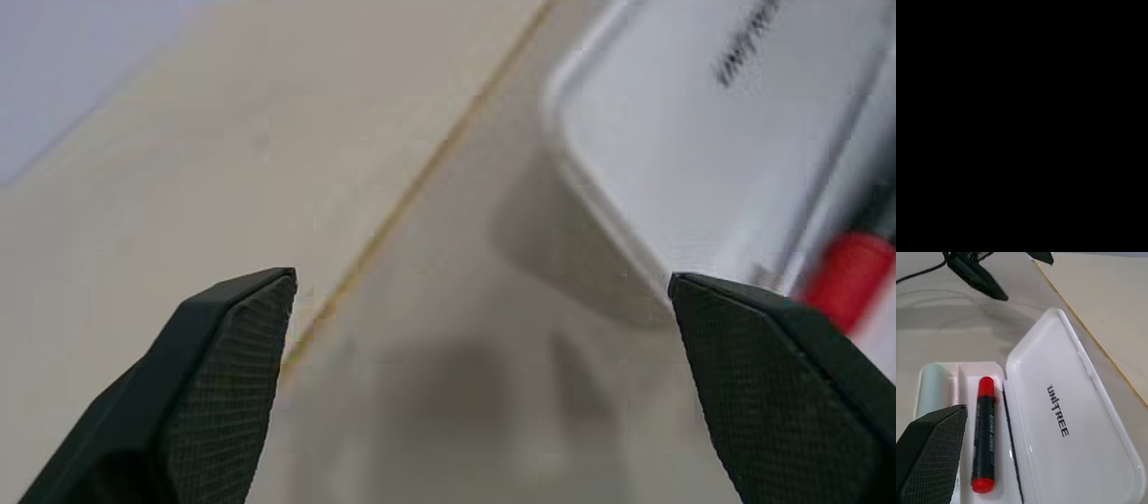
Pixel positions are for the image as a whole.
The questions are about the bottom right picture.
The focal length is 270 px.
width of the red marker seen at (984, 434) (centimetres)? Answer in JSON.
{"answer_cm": 1.6}

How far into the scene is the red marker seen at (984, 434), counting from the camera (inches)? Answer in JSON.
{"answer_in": 8.8}

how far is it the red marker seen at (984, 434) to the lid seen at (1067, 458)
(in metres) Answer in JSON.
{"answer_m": 0.075}

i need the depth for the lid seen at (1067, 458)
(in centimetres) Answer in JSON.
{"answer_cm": 18.6}

